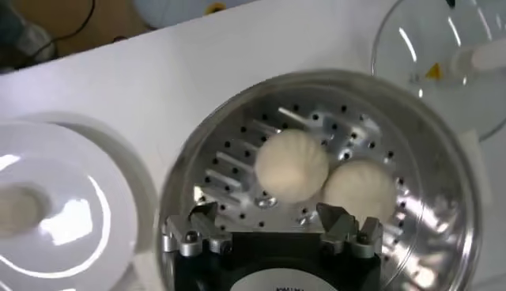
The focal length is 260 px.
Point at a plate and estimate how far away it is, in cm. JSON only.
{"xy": [67, 254], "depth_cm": 43.5}
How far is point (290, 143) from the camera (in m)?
0.258
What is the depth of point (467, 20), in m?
0.451
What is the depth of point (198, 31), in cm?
42.0
